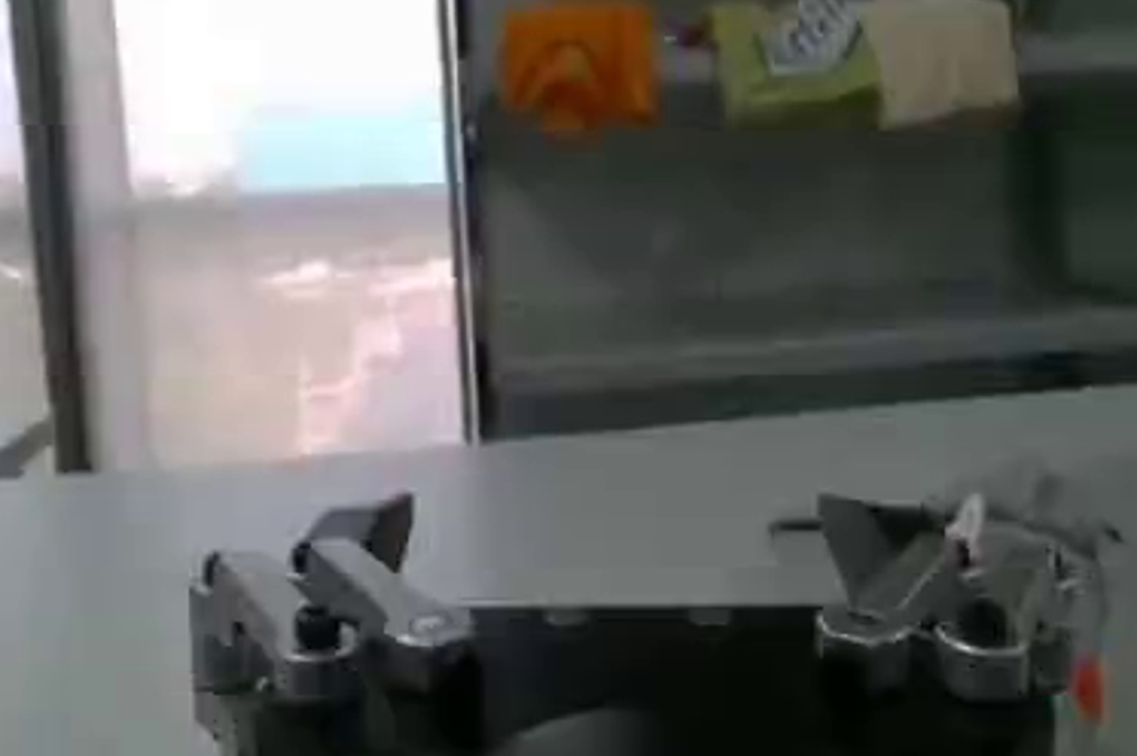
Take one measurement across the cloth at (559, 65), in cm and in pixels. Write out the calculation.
True size ≈ 17.4 cm
Endpoints: (504, 65), (653, 65)
Size in pixels = 653 - 504 = 149 px
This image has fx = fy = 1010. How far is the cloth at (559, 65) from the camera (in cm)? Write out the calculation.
Distance from the camera = focal length × true size / size in pixels = 1010 × 17.4 / 149 = 117.9 cm
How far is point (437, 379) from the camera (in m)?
1.763
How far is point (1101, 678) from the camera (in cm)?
31.9
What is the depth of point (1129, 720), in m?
0.298
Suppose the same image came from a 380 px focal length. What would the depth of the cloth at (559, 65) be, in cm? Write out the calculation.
Distance from the camera = focal length × true size / size in pixels = 380 × 17.4 / 149 = 44.4 cm
